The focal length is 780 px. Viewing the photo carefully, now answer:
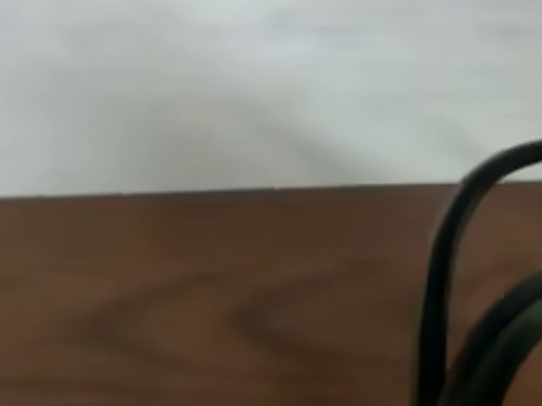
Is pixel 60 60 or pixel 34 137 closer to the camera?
pixel 60 60

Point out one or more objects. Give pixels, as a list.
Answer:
- black strands (464, 376)

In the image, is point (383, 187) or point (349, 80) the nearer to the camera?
point (349, 80)

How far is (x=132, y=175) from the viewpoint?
21.40 inches

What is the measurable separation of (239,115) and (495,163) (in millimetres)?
185

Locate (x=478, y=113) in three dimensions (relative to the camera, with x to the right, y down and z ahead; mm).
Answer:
(138, -60, 505)

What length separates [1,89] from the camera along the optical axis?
0.482m

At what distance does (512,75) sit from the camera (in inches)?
18.81

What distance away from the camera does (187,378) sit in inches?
18.79

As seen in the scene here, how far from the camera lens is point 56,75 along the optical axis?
474 mm

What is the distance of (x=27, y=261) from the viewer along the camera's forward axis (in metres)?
0.528

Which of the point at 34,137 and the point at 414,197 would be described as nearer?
the point at 34,137

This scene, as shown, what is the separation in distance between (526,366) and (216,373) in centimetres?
19.4

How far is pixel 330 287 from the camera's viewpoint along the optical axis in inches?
20.13

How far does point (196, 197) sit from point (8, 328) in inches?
5.62

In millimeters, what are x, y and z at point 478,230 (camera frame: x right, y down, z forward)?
(148, 19, 538)

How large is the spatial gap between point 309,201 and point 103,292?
147 millimetres

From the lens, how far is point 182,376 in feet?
1.567
